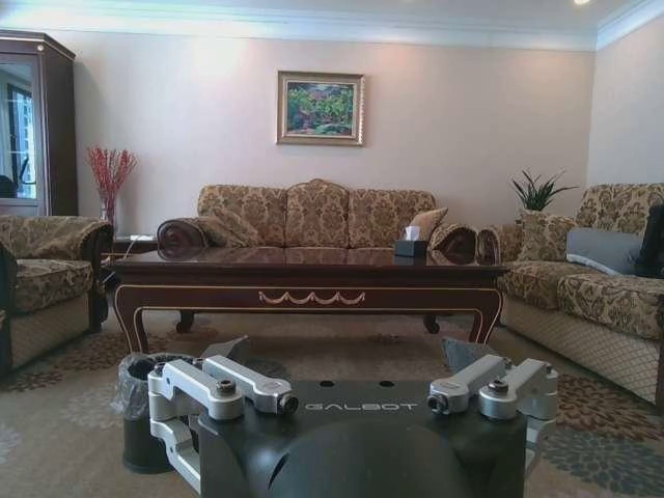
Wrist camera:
Operator: From the camera, how far is point (386, 44)?
A) 16.8 feet
B) 23.7 feet
C) 11.9 feet
D) 33.4 feet
Robot: C
Operator: Is point (500, 49) nearer to the point the photo was taken from than point (662, 340)?
A) Yes
B) No
Robot: B
Operator: Please tell me whether point (186, 90) or point (26, 329) is farther from the camera.
A) point (186, 90)
B) point (26, 329)
Robot: A
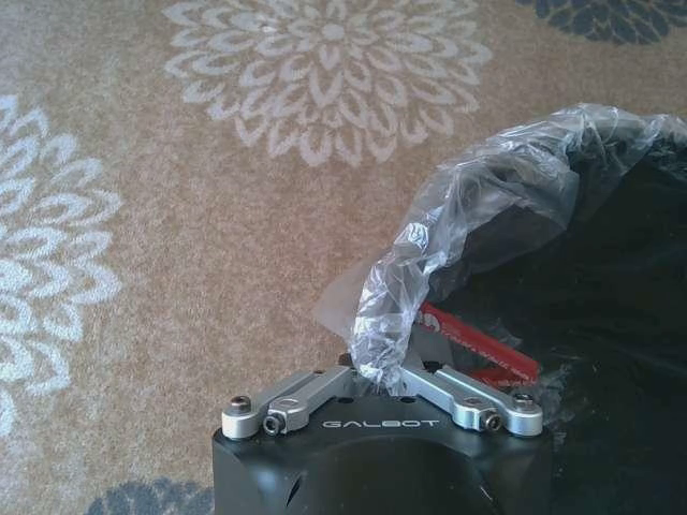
Operator: From the camera, how far is point (20, 248)?
A) 0.7 feet
B) 1.4 feet
Robot: B
Operator: Is point (664, 69) nearer to the point the photo was taken from than point (158, 386)?
A) No
B) Yes
Robot: A
Operator: Please tell me whether point (26, 259) or point (557, 57) is farther from the camera.
A) point (557, 57)
B) point (26, 259)
Robot: A
